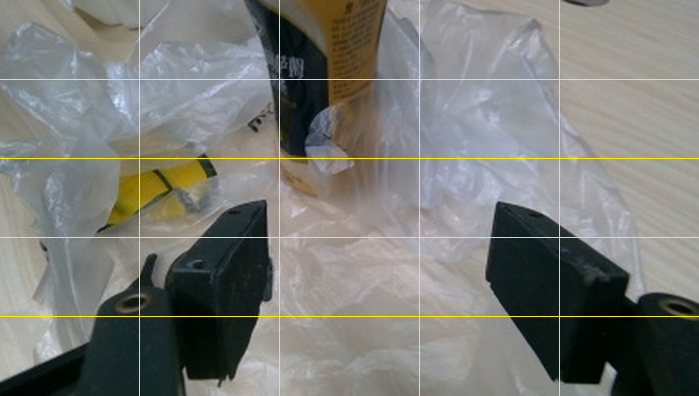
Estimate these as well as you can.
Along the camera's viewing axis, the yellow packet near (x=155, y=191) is 19.6 centimetres out.
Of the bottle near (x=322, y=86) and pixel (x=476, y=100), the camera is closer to the bottle near (x=322, y=86).
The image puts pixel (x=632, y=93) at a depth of 26.1 centimetres.
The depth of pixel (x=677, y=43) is 29.6 centimetres.
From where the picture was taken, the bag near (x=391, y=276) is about 18.0 centimetres away.
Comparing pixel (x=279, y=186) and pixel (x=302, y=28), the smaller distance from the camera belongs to pixel (x=302, y=28).
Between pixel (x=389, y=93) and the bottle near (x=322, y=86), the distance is 5.2 centimetres.
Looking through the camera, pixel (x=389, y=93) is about 19.3 centimetres away.
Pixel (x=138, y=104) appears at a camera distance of 18.5 centimetres.
